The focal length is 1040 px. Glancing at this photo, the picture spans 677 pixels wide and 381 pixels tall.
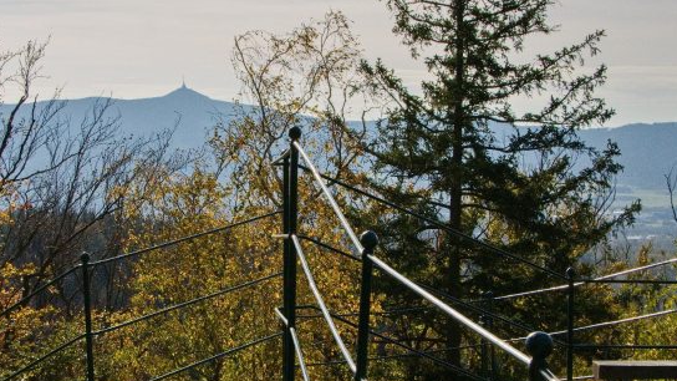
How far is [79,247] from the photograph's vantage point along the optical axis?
104ft

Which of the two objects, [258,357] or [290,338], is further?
[258,357]

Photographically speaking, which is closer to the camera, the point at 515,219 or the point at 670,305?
the point at 670,305

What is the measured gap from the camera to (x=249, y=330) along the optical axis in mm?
21339

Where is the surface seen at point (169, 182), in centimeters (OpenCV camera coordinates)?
(-443, -21, 2722)

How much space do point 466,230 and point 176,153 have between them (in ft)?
61.9

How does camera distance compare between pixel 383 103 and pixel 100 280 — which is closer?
pixel 383 103

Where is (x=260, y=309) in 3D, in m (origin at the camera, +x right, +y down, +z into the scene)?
(-1.68, 2.56, 22.41)

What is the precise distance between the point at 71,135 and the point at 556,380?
1334 inches

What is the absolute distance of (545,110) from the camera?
26.7 metres

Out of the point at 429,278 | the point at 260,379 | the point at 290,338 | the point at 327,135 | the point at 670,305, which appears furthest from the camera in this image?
the point at 327,135

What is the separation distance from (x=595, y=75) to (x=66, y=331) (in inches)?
657

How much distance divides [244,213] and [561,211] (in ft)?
26.8

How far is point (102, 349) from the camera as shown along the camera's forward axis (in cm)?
1830

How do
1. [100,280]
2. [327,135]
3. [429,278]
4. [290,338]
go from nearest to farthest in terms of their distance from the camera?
[290,338] < [429,278] < [327,135] < [100,280]

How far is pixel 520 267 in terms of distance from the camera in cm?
2506

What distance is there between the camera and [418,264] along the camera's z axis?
24.9m

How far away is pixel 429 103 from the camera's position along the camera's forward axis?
25.9 metres

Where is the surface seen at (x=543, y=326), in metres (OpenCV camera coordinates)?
(4.56, 3.05, 23.63)

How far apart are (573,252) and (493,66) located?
4911 mm

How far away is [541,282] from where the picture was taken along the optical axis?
2439cm

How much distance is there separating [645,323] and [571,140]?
876 centimetres

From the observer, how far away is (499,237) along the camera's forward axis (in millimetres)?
27291
